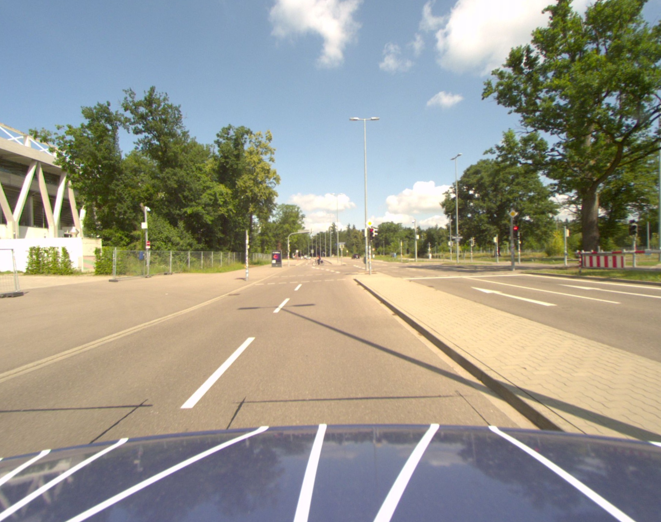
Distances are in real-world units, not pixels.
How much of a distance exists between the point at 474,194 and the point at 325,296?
61.1 meters

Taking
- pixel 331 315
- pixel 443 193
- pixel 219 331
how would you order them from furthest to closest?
pixel 443 193
pixel 331 315
pixel 219 331

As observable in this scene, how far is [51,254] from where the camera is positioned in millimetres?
26674

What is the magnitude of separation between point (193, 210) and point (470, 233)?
5089 cm

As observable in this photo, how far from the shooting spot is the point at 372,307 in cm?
1044

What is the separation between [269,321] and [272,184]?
42.2m

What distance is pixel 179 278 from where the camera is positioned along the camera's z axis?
2452 centimetres

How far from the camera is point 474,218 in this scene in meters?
66.3

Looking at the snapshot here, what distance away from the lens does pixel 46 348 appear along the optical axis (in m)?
6.41

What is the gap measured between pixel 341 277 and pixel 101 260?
1946 centimetres

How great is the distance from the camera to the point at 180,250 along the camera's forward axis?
32190 millimetres

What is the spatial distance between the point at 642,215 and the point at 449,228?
35898mm

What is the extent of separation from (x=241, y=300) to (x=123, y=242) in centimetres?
3335

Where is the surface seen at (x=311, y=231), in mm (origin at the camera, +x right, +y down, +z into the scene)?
(-3130, -4635, 52384)

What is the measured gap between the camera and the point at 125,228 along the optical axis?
4386 cm

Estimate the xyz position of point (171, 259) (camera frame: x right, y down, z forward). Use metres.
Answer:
(-13.43, -0.10, 27.60)

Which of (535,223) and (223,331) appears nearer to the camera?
(223,331)

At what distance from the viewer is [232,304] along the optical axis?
12.4 m

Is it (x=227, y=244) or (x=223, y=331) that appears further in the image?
(x=227, y=244)

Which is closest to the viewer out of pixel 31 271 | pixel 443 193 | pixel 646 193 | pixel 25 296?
pixel 25 296

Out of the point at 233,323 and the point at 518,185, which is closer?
the point at 233,323

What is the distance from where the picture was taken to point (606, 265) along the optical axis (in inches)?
590

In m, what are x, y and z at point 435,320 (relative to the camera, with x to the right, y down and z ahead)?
(2.35, 1.33, 7.53)
